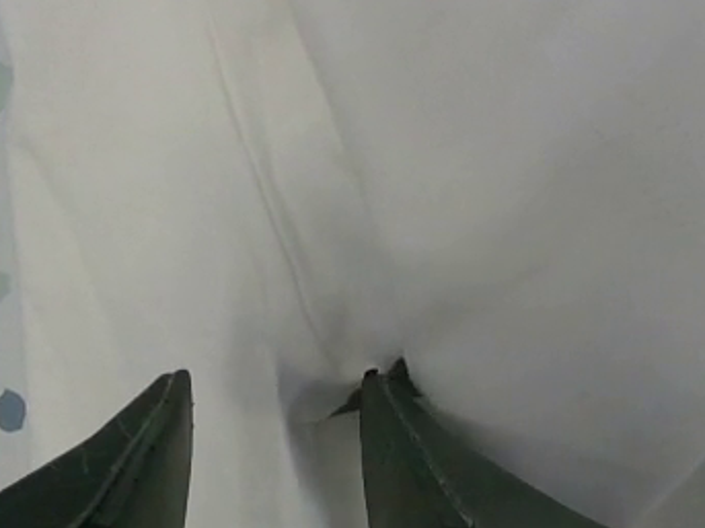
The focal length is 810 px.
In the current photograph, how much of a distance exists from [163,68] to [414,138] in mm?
64

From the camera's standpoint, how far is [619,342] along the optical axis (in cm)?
13.7

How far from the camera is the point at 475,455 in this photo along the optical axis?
4.03 inches

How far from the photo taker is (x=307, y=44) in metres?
0.156

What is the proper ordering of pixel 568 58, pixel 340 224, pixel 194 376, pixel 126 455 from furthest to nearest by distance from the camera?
pixel 194 376
pixel 340 224
pixel 568 58
pixel 126 455

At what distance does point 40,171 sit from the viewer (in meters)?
0.200

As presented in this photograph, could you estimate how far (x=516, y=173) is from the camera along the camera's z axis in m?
0.139

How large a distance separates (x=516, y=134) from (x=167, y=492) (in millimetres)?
80

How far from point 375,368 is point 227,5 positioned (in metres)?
0.081

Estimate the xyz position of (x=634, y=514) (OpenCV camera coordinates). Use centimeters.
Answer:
(4.8, 4.3, 14.1)

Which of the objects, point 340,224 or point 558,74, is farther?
point 340,224

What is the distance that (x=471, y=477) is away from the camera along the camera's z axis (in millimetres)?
94

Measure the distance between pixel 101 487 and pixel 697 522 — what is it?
100 mm

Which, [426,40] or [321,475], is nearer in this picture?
[426,40]

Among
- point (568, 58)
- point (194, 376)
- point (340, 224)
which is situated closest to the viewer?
point (568, 58)

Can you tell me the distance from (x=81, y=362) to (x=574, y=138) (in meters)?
0.137

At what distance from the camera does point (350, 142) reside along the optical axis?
154mm

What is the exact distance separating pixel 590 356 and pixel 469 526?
0.069 metres

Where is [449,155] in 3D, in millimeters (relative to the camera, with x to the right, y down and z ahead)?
(17, -19, 144)

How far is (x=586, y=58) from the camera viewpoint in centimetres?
13.3

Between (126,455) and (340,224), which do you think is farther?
(340,224)

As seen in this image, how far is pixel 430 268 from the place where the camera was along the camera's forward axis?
148 mm

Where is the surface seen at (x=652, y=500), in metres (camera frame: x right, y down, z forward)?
(0.050, 0.040, 0.139)
